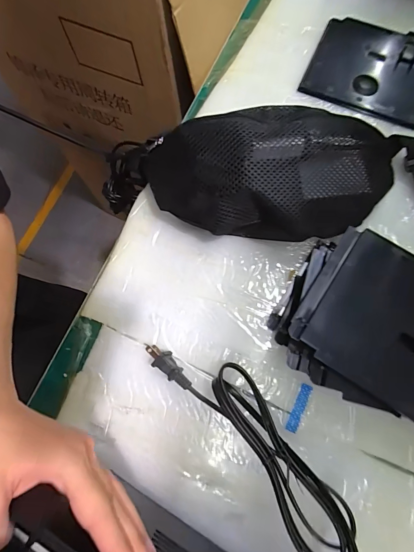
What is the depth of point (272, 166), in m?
0.282
